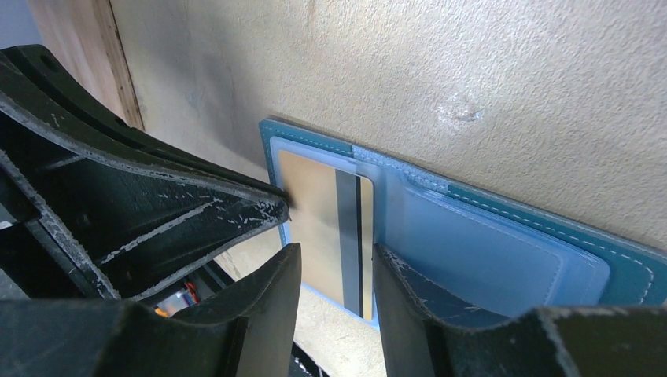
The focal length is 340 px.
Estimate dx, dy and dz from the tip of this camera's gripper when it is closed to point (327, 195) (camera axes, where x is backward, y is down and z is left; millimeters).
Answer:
(-7, -25, 4)

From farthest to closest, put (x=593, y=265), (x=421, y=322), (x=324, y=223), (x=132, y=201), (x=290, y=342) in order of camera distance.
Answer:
(x=324, y=223)
(x=132, y=201)
(x=290, y=342)
(x=593, y=265)
(x=421, y=322)

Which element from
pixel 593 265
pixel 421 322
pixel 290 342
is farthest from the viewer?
pixel 290 342

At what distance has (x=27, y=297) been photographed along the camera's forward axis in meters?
0.116

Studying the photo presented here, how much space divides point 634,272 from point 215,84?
20.1 centimetres

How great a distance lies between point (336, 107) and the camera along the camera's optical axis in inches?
5.41

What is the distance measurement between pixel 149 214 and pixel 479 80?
13.2cm

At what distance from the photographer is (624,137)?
78 millimetres

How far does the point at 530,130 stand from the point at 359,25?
0.064 meters

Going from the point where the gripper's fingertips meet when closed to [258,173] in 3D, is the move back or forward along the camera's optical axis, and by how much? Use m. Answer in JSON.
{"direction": "forward", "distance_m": 0.056}

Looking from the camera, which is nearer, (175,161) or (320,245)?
(175,161)

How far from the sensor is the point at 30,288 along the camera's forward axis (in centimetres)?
11.9

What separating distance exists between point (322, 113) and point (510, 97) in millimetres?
76

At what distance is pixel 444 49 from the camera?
9.8 centimetres

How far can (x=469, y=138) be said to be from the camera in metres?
0.104

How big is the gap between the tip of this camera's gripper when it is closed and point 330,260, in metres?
0.027

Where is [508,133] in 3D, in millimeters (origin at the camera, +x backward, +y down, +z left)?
(-95, -17, -47)

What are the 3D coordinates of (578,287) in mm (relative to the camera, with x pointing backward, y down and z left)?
(-94, 26, -67)

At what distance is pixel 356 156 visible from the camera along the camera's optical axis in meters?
0.137

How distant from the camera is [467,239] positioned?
114mm

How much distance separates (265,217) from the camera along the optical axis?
6.33 inches

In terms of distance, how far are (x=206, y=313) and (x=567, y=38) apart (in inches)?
3.95

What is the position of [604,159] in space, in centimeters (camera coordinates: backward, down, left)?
(-8.2, -0.8, -6.4)

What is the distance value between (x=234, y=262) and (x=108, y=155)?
0.200m

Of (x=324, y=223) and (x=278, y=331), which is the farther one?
(x=324, y=223)

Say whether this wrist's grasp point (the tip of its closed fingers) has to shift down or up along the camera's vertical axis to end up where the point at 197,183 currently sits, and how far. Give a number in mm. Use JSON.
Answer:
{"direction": "up", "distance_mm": 30}

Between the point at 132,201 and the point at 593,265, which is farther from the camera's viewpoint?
the point at 132,201
